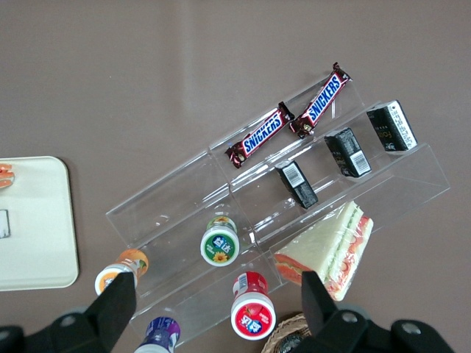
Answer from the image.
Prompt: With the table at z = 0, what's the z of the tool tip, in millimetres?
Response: 409 mm.

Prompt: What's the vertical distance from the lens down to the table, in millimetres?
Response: 559 mm.

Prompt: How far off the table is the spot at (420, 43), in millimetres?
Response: 0 mm.

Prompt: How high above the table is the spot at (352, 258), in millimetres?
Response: 218 mm.

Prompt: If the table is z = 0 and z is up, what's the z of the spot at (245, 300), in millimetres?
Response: 222 mm.

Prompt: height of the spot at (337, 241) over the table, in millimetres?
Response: 215 mm.

